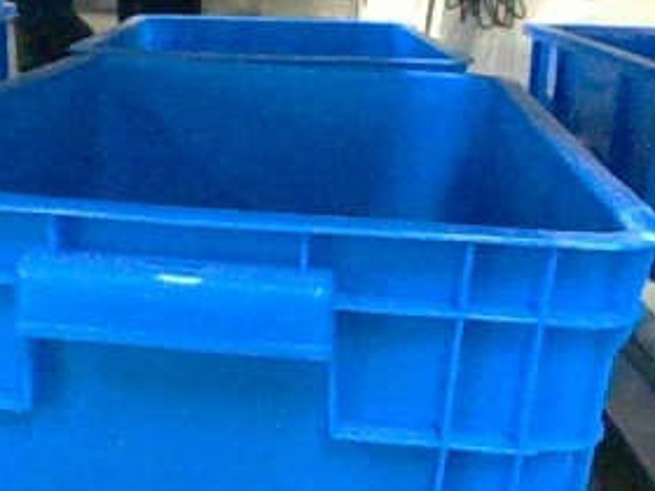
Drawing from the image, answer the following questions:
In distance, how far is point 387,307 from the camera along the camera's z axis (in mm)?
302

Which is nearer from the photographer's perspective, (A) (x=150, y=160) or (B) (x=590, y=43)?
(A) (x=150, y=160)

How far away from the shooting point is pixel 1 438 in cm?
33.5

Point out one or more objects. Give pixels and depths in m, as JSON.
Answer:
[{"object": "blue bin", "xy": [207, 356], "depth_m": 0.316}]

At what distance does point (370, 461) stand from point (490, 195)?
340 mm

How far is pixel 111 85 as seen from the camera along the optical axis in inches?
28.03

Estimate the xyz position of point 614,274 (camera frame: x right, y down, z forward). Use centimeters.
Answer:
(9.0, 1.0, 30.3)

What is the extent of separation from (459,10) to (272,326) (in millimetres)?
1232

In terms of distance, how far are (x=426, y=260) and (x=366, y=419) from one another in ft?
0.203

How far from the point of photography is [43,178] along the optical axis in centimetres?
60.4

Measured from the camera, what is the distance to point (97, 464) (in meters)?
0.336

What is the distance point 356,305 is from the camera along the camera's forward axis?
0.992 ft

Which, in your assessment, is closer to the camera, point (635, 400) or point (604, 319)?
point (604, 319)

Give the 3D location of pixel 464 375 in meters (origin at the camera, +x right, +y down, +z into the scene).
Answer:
(0.045, 0.044, 0.315)

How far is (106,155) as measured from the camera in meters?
0.720

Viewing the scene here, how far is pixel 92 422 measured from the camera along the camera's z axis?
1.082ft

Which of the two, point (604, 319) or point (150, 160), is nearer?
point (604, 319)

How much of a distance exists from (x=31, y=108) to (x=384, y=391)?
358mm
